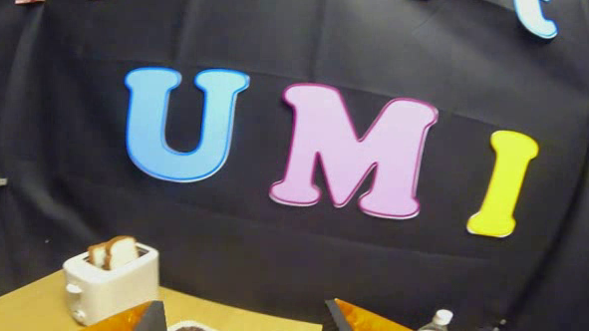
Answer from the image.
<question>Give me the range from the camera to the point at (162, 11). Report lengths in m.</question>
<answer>0.757 meters</answer>
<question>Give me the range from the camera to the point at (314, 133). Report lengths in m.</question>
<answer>0.764 meters</answer>
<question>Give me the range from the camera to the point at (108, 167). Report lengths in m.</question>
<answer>0.809 meters</answer>
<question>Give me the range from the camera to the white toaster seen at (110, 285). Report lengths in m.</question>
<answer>0.516 meters</answer>
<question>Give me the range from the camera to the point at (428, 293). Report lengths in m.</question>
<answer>0.777 meters</answer>
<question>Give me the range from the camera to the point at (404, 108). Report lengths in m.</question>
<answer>0.743 meters</answer>
